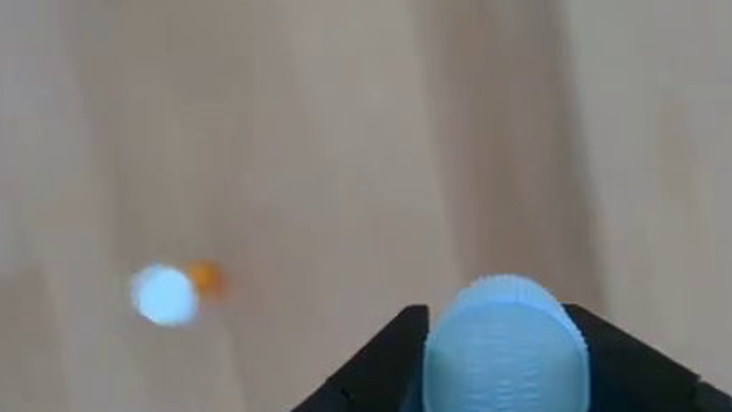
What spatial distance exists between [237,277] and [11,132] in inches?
5.87

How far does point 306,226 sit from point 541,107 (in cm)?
15.5

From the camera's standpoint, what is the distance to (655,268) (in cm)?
20.6

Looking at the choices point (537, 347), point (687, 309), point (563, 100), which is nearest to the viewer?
point (537, 347)

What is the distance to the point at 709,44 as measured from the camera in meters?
0.211

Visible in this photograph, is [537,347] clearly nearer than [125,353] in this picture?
Yes

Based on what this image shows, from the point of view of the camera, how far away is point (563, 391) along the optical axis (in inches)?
3.02

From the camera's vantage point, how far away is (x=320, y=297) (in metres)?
0.339

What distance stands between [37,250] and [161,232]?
7.0 cm

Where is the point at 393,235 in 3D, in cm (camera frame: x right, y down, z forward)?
(1.7, 1.8, 33.8)

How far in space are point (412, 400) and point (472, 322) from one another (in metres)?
0.014

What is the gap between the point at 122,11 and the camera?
0.344 metres

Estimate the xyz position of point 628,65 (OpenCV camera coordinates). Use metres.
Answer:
(0.137, -0.073, 0.291)

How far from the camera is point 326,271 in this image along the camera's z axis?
0.339 meters

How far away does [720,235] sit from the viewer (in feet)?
0.667

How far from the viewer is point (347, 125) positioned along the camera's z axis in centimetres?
33.9

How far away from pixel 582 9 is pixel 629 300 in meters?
0.201

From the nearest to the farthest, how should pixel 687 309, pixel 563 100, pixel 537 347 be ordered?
pixel 537 347, pixel 687 309, pixel 563 100

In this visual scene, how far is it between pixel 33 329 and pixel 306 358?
155 millimetres

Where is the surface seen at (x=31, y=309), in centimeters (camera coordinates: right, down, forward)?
(-18.9, 5.9, 34.3)

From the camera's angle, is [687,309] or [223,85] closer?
[687,309]

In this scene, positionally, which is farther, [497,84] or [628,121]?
[497,84]

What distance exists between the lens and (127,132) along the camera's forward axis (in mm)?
343
